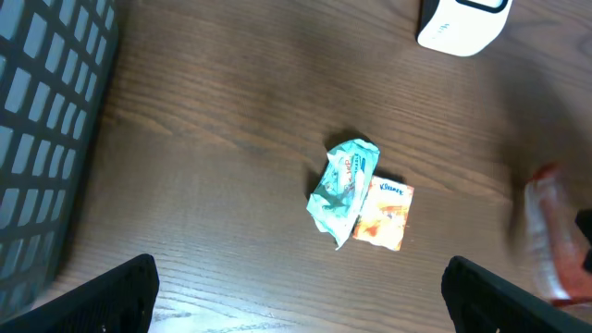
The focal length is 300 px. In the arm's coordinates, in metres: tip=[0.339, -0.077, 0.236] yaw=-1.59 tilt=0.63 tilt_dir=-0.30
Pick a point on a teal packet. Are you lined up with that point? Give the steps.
Teal packet: at (334, 207)
Where the gripper would land if it went straight down: (252, 229)
Offset right in the picture ≈ 0.080 m
Offset up in the picture ≈ 0.025 m
Picture right, in the arm's axes = (cos(yaw), sin(yaw)) = (cos(-1.59), sin(-1.59)) = (-0.019, -1.000)
Picture up, in the arm's axes = (-sin(yaw), cos(yaw)) = (1.000, -0.019)
Move = offset right * picture right + offset up * picture up = 0.080 * (-0.019, -1.000) + 0.025 * (1.000, -0.019) = (0.023, -0.080) m
Target = tip + move = (0.339, -0.077) + (0.023, -0.080) = (0.362, -0.157) m
Distance to move = sqrt(0.023^2 + (-0.080)^2) = 0.083 m
Lined up (within 0.02 m)? 0.083 >= 0.02, so no
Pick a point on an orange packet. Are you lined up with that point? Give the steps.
Orange packet: at (379, 230)
Where the gripper would land if it went straight down: (252, 229)
Offset right in the picture ≈ 0.133 m
Offset up in the picture ≈ 0.001 m
Picture right, in the arm's axes = (cos(yaw), sin(yaw)) = (cos(-1.59), sin(-1.59)) = (-0.019, -1.000)
Picture up, in the arm's axes = (-sin(yaw), cos(yaw)) = (1.000, -0.019)
Move = offset right * picture right + offset up * picture up = 0.133 * (-0.019, -1.000) + 0.001 * (1.000, -0.019) = (-0.002, -0.133) m
Target = tip + move = (0.339, -0.077) + (-0.002, -0.133) = (0.337, -0.210) m
Distance to move = sqrt((-0.002)^2 + (-0.133)^2) = 0.133 m
Lined up (within 0.02 m)? 0.133 >= 0.02, so no
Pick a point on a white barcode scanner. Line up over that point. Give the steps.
White barcode scanner: at (461, 24)
Where the gripper would land if it went straight down: (252, 229)
Offset right in the picture ≈ 0.228 m
Offset up in the picture ≈ 0.235 m
Picture right, in the arm's axes = (cos(yaw), sin(yaw)) = (cos(-1.59), sin(-1.59)) = (-0.019, -1.000)
Picture up, in the arm's axes = (-sin(yaw), cos(yaw)) = (1.000, -0.019)
Move = offset right * picture right + offset up * picture up = 0.228 * (-0.019, -1.000) + 0.235 * (1.000, -0.019) = (0.231, -0.232) m
Target = tip + move = (0.339, -0.077) + (0.231, -0.232) = (0.570, -0.309) m
Distance to move = sqrt(0.231^2 + (-0.232)^2) = 0.327 m
Already lined up (within 0.02 m)? 0.327 >= 0.02, so no
